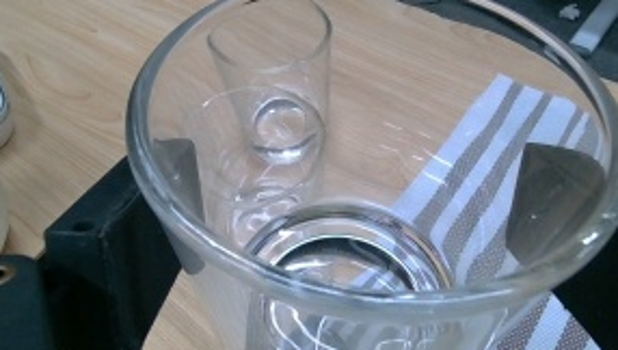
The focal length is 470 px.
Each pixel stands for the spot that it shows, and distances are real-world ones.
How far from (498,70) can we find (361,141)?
1.35 inches

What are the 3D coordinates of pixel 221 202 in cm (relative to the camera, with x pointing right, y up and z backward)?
(-1.8, -0.6, -10.0)

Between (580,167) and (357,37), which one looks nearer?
(580,167)

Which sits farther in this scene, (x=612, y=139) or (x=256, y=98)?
(x=256, y=98)

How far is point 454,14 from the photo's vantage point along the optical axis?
8.8 cm

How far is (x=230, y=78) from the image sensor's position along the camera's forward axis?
91 millimetres

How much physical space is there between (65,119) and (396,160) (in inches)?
12.60

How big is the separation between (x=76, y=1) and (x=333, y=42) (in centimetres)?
46.8

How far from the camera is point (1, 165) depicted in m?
0.33

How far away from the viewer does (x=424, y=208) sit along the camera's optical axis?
0.391 ft

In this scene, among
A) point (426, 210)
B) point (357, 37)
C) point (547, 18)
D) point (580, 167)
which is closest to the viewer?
point (580, 167)

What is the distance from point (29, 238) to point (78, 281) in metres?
0.27

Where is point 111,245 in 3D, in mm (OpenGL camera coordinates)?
(-26, -9, -62)

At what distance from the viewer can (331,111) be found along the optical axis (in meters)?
0.10

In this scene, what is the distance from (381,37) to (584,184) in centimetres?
4.6

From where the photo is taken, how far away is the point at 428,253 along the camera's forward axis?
0.12 m

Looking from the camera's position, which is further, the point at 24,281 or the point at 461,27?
the point at 461,27

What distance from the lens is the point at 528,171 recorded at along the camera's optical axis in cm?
8.6

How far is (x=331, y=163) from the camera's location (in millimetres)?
116

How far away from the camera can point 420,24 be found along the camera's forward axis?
0.09m

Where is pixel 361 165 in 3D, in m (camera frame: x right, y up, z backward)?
(0.013, 0.003, -0.117)

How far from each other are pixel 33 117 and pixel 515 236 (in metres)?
0.37

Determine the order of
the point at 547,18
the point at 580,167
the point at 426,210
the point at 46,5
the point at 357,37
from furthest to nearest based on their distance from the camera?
the point at 547,18 > the point at 46,5 > the point at 426,210 > the point at 357,37 > the point at 580,167
